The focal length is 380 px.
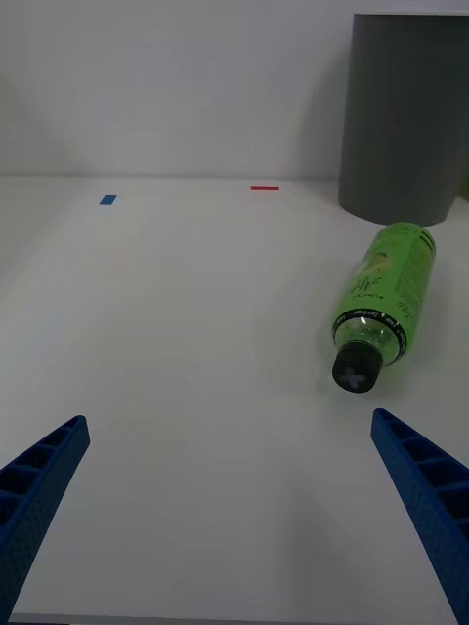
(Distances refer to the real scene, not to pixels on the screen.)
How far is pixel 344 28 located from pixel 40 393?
23.31 inches

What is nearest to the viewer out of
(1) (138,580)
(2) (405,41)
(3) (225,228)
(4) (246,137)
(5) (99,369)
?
(1) (138,580)

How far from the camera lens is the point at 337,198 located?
595 mm

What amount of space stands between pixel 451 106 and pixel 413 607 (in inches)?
18.06

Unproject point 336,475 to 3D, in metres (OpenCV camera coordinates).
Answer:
(0.064, 0.100, 0.238)

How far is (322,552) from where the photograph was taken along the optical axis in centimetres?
20.4

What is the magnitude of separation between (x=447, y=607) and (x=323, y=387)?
0.143 metres

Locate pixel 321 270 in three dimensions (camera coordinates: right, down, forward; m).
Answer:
(0.099, -0.048, 0.427)

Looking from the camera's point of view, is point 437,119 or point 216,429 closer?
point 216,429

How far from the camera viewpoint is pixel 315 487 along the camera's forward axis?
0.232 m

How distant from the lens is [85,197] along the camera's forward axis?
59.2 cm

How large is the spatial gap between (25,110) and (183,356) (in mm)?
531

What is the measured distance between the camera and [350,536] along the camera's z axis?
21.0cm

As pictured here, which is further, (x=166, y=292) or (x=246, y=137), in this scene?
(x=246, y=137)

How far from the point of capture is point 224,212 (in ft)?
1.806

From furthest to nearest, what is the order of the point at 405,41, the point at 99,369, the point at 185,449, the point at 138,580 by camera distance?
the point at 405,41 > the point at 99,369 > the point at 185,449 > the point at 138,580

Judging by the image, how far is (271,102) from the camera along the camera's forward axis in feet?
1.906

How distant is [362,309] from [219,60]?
46.5 cm

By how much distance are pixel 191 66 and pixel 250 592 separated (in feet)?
2.041

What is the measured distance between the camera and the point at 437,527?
0.091m

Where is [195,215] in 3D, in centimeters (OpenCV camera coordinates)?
(-5.2, -14.0, 54.0)

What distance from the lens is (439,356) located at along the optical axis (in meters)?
0.317

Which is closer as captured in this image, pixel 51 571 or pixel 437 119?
pixel 51 571
